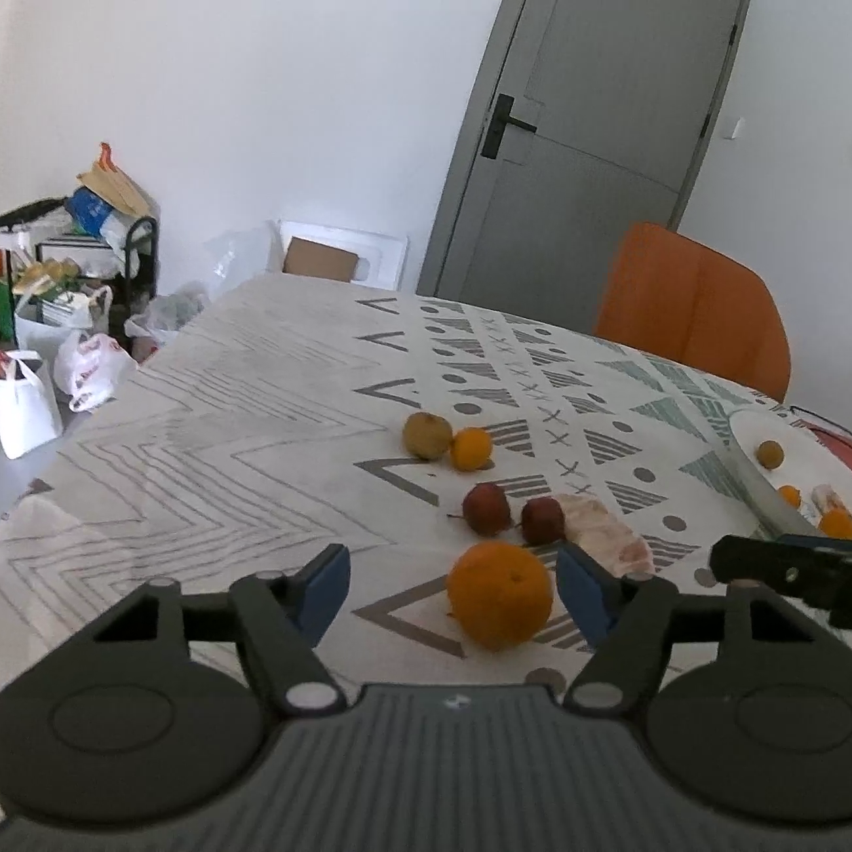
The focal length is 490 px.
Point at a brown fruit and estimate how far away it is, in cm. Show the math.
Pixel: (487, 513)
Edges: (474, 486), (497, 532)
Span in pixels = √((497 − 474)² + (532 − 486)²) = 51 px
Actual span ≈ 2.6 cm
Depth = focal length × actual span ÷ span in pixels = 490 × 2.6 ÷ 51 = 25.0 cm
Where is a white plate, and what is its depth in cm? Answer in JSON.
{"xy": [808, 465], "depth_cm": 40.0}
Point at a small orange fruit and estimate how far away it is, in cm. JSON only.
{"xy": [837, 525], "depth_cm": 29.8}
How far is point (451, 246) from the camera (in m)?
1.625
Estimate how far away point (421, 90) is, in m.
1.304
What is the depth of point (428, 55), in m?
1.232
